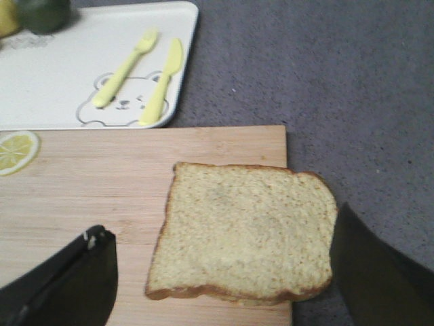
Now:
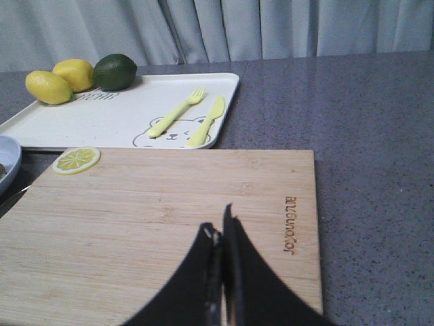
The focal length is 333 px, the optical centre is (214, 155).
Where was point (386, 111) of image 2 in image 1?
[367, 54]
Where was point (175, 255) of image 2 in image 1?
[138, 284]
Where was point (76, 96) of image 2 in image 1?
[1, 43]
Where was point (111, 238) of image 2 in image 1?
hidden
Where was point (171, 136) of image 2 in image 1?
[121, 104]
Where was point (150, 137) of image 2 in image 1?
[97, 107]
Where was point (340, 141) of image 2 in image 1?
[314, 103]
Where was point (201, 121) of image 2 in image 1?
[156, 79]
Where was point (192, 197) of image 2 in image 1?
[151, 203]
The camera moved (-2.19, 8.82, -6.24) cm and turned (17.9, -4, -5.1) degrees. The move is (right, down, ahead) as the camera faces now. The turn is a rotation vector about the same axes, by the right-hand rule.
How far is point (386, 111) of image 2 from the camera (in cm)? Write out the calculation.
Same point in image 1: (367, 54)
Lens distortion: small
Corrected for the turn = (367, 54) rotated by (-17.9, 4, 5.1) degrees = (394, 174)
Shift in y = 174 − 111 = 63 px
Pixels from centre = 174 − 155 = 19 px
Depth = (focal length × move down − pixels from centre × move ahead) / shift = (333 × 8.82 − 19 × (-6.24)) / 63 = (2937.06 − (-118.56)) / 63 = 3055.62 / 63 = 48.5 cm
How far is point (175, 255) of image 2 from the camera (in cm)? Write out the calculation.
Same point in image 1: (138, 284)
Lens distortion: small
Corrected for the turn = (138, 284) rotated by (-17.9, 4, 5.1) degrees = (132, 413)
Shift in y = 413 − 255 = 158 px
Pixels from centre = 413 − 155 = 258 px
Depth = (focal length × move down − pixels from centre × move ahead) / shift = (333 × 8.82 − 258 × (-6.24)) / 158 = (2937.06 − (-1609.92)) / 158 = 4546.98 / 158 = 28.8 cm
